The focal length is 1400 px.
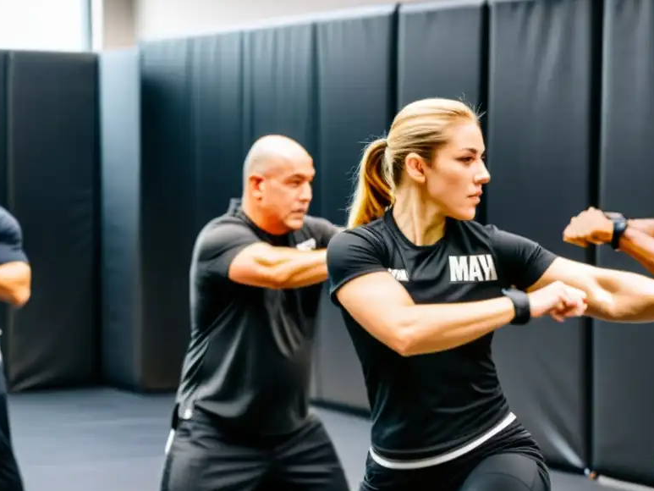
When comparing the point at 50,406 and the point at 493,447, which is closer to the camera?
the point at 493,447

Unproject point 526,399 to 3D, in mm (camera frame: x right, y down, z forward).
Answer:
(1116, 863, 7796)

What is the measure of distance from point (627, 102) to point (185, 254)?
439 cm

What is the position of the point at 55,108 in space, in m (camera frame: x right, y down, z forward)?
(-2.06, -1.04, 10.70)

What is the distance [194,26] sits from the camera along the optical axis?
11899 millimetres

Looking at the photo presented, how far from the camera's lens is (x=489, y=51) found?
8047 millimetres

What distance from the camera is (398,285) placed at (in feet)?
11.1

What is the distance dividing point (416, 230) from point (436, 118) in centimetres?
29

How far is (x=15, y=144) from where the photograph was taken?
34.7 feet

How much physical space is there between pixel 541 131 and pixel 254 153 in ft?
10.6

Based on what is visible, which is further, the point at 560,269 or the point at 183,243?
the point at 183,243

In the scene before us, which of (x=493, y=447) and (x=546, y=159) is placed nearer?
(x=493, y=447)

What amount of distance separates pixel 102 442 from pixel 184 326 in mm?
2017

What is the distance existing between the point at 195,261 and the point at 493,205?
11.8ft

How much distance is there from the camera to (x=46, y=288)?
1076 centimetres

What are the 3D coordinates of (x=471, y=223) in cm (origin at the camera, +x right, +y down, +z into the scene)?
(37, -6, 360)

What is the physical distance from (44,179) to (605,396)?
16.8ft

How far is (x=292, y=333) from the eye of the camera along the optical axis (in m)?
4.74

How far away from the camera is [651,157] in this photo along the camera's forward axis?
7052 mm

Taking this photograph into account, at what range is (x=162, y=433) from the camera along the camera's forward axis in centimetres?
898

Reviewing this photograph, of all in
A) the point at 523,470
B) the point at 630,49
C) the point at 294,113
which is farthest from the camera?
the point at 294,113

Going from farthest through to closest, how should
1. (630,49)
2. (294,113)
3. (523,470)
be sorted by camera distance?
(294,113) → (630,49) → (523,470)

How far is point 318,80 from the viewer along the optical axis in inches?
371
